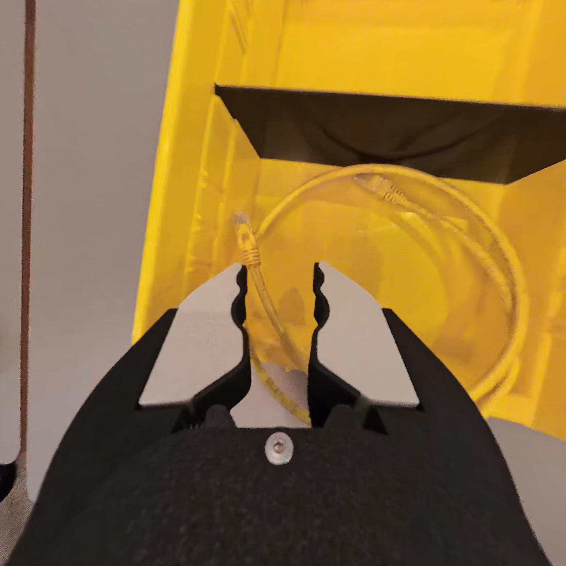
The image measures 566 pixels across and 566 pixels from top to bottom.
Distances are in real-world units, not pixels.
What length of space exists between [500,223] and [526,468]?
0.18 m

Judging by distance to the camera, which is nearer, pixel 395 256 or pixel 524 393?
pixel 524 393

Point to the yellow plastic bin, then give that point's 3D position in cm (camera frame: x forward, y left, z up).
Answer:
(214,92), at (12.2, 3.5, 9.8)

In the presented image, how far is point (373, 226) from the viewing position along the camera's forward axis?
0.19 m

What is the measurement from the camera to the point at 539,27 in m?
0.16

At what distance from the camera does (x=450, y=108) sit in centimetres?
10.7

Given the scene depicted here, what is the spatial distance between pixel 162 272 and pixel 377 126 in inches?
5.37

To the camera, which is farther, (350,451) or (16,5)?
(16,5)

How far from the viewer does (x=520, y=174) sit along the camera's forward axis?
5.94 inches

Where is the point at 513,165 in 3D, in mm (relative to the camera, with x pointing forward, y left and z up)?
(144, -140, 71)

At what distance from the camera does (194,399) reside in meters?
0.06

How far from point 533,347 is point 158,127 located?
0.32 metres

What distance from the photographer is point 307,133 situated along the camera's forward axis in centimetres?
14.8

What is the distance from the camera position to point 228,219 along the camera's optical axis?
6.35 inches

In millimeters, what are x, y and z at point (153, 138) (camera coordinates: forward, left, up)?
(217, 119, 132)

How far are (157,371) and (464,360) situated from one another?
7.98 inches

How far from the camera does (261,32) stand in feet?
0.53

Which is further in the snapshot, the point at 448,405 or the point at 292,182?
the point at 292,182

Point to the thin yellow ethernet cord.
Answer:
(479, 250)
